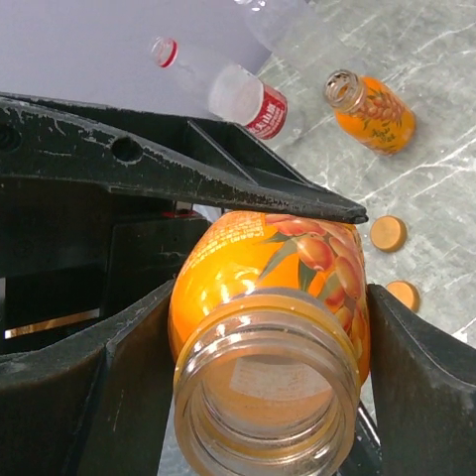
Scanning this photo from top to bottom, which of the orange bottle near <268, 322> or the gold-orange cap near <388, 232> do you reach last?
the orange bottle
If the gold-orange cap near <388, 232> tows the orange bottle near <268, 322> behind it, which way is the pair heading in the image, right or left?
right
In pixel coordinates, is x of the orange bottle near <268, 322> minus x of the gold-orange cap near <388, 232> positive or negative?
negative
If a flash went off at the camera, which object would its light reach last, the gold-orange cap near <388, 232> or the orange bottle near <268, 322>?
the gold-orange cap
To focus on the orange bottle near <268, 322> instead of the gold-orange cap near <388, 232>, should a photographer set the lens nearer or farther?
nearer
